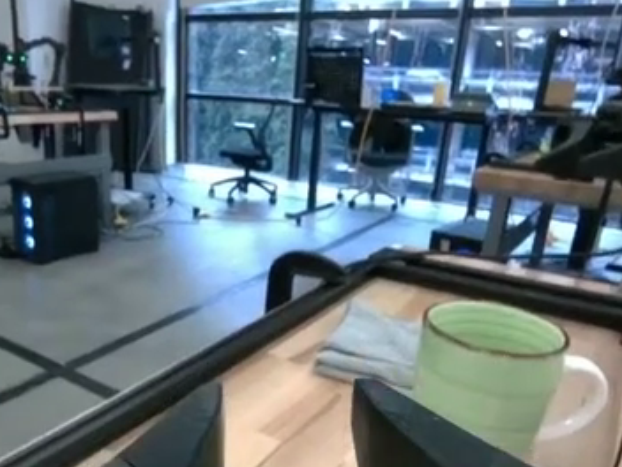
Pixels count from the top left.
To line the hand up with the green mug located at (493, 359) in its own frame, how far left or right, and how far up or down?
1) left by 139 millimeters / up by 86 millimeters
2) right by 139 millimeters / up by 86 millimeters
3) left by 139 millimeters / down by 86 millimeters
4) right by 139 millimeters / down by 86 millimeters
4)
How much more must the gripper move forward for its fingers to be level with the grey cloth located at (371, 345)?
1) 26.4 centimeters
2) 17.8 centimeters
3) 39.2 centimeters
3)
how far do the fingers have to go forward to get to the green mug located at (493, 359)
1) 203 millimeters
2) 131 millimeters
1)
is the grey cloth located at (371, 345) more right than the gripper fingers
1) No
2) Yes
2)
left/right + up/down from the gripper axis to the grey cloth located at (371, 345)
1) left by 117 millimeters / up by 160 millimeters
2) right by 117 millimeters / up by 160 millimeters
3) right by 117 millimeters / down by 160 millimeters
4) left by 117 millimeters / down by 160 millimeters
3)
